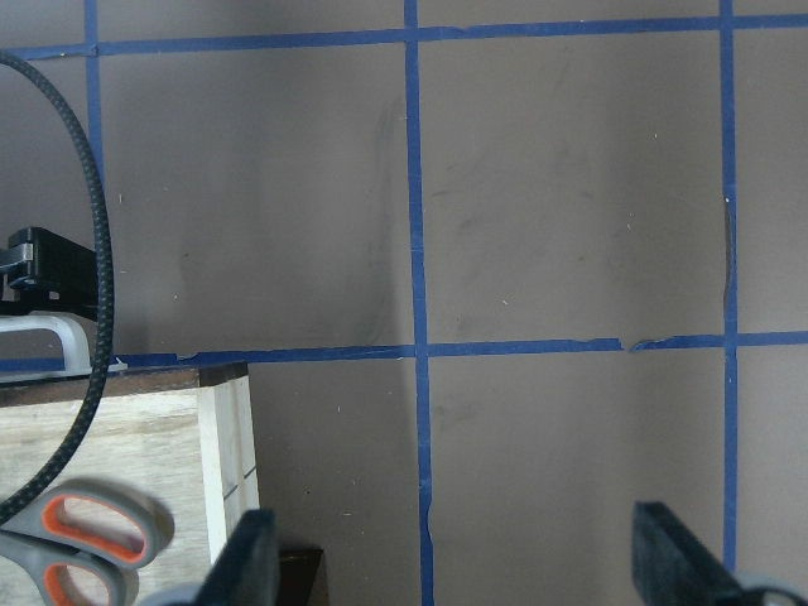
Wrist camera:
How far should you strafe to line up with the scissors? About 21.8cm to the left.
camera view, up or down, to get the fingers pointed at the scissors Go down.
Along the approach vector, what's the offset from the TCP to the scissors? Approximately 16.4cm.
